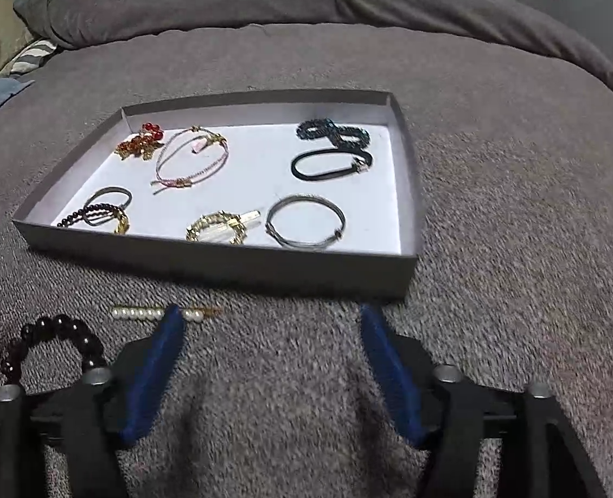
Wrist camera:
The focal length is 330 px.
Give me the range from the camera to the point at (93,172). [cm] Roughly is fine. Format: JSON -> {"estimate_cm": 28}
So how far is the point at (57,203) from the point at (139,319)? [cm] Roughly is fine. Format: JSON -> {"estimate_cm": 17}
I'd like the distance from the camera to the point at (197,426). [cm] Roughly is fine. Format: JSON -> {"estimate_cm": 13}
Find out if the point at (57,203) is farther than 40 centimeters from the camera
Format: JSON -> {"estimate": false}
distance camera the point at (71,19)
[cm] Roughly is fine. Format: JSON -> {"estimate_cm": 68}
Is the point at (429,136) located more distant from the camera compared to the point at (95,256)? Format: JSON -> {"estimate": true}
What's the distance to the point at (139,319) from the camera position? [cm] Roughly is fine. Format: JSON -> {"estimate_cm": 17}
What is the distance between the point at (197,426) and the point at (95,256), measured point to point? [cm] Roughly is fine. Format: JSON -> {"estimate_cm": 13}
